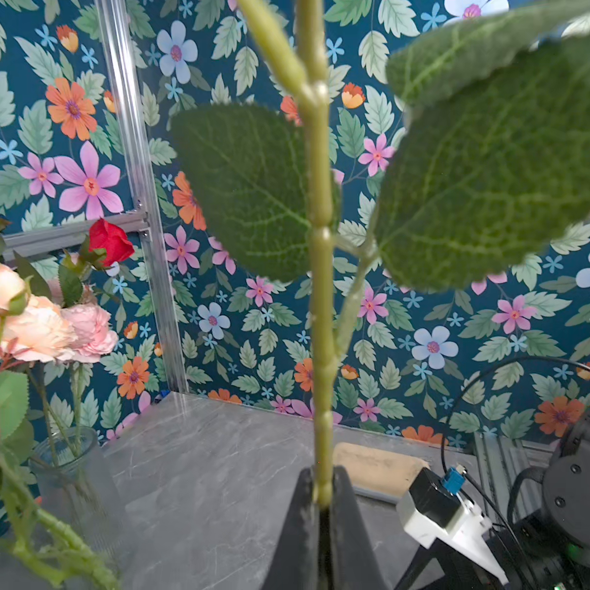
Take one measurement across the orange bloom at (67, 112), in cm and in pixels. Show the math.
Physical span ≈ 7.0 cm
Edges: (54, 122), (86, 98)
Span in pixels = sqrt((86 - 54)^2 + (122 - 98)^2) = 40 px
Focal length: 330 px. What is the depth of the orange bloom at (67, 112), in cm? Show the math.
Distance from the camera = focal length * physical span / span in pixels = 330 * 7.0 / 40 = 57.8 cm
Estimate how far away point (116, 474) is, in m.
0.601
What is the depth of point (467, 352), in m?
0.645
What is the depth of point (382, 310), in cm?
66.6
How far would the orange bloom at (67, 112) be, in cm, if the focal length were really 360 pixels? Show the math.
Distance from the camera = focal length * physical span / span in pixels = 360 * 7.0 / 40 = 63.0 cm
